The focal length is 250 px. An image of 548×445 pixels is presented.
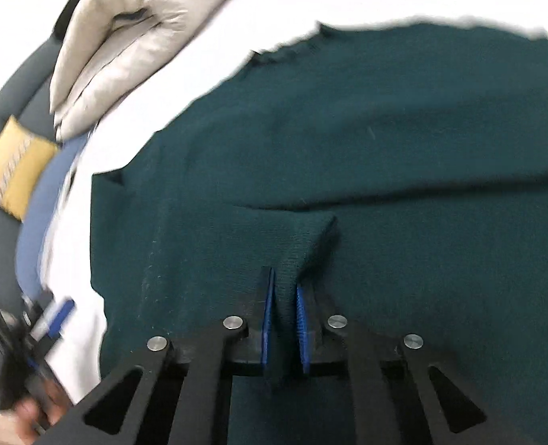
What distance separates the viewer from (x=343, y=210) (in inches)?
5.00

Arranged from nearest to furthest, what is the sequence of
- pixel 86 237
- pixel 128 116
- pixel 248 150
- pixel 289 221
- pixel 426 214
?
pixel 426 214 → pixel 289 221 → pixel 248 150 → pixel 86 237 → pixel 128 116

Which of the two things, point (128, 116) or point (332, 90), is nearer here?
point (332, 90)

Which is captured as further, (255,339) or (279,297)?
(279,297)

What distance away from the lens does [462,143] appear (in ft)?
0.321

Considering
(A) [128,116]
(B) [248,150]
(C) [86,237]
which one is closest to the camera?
(B) [248,150]

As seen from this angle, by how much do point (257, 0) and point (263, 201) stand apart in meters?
0.572

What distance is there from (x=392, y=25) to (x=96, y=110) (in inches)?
35.31

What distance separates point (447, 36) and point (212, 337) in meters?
0.264

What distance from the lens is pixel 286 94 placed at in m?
0.184

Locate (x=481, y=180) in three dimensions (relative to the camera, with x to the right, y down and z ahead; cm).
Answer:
(10.3, -1.9, 8.7)

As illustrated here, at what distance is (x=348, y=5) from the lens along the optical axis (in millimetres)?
209

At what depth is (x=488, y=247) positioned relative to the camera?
80 mm

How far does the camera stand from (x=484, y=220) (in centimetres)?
8.5

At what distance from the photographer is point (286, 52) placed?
0.698 ft

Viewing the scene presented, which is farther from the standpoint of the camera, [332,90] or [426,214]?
[332,90]

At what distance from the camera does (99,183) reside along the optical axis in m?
0.260

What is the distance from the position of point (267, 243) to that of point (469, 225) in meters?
0.107

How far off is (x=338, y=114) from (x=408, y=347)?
141mm

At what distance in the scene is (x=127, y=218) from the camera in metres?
0.235

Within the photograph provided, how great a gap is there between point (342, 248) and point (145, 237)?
0.175 m

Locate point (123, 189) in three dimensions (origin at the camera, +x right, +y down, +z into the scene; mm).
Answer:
(-184, -37, 256)

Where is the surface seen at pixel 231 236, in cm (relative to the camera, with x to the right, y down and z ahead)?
(-2.7, 0.9, 15.1)
